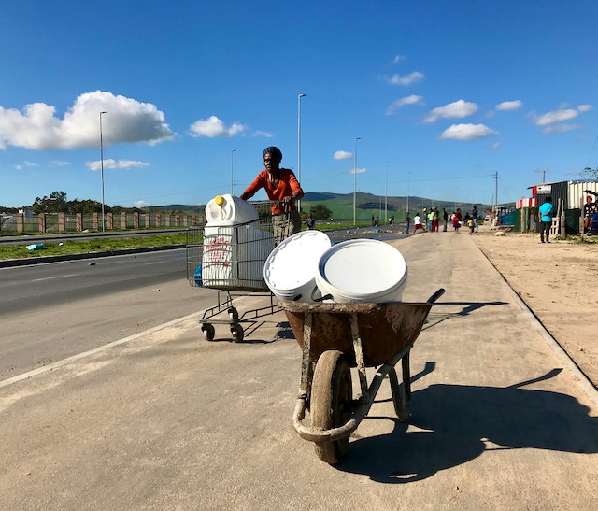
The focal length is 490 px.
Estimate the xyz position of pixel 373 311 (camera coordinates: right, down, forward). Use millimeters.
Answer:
(421, 317, 2795)

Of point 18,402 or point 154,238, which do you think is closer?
point 18,402

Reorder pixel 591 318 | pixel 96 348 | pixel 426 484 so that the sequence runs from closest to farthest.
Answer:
pixel 426 484 < pixel 96 348 < pixel 591 318

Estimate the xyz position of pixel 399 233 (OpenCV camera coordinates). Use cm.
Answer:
(895, -200, 4397)

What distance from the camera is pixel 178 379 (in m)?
4.54

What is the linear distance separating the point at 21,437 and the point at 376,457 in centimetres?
242

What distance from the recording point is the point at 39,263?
18.1 meters

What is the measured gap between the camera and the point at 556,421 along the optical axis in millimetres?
3441

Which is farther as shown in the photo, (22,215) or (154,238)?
(22,215)

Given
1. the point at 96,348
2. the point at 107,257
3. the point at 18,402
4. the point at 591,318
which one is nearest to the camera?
the point at 18,402

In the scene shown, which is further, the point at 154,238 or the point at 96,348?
the point at 154,238

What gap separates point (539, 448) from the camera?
3086 millimetres

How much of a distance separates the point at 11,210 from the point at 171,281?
71.7 m

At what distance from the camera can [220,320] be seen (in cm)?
571

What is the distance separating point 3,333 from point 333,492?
5.86 metres

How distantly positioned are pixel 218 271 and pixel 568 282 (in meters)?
8.08

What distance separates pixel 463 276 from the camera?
11336mm

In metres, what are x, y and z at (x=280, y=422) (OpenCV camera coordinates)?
(-0.13, 1.20, 3.53)

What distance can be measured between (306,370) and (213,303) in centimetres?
607

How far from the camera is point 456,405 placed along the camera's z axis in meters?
3.79

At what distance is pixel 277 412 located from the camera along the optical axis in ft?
12.2

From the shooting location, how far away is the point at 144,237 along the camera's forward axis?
3556 centimetres

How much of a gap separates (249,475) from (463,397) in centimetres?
197
